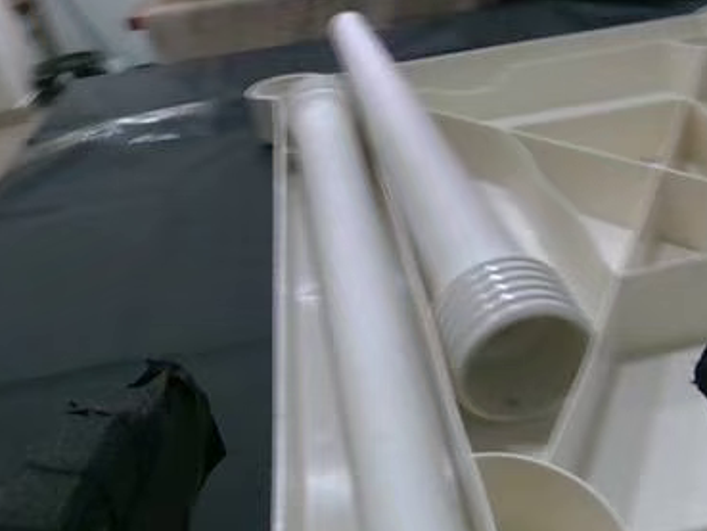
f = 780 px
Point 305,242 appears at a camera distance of 341 mm.
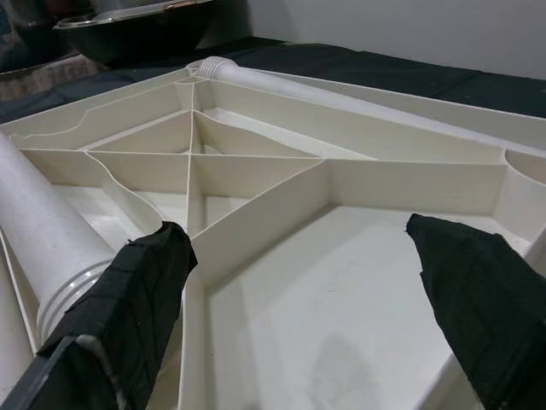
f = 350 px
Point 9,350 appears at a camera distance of 126 mm.
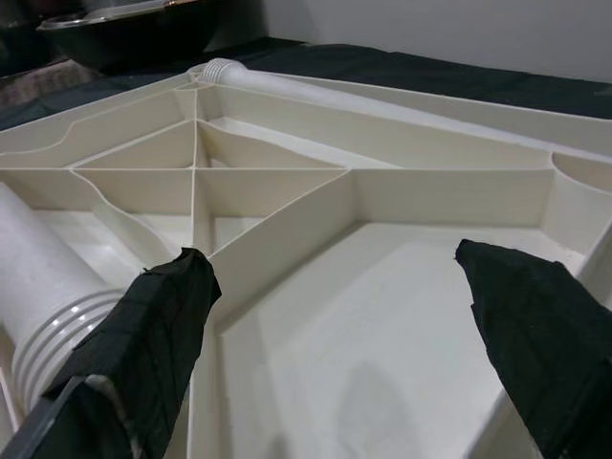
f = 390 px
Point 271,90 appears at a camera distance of 361 mm.
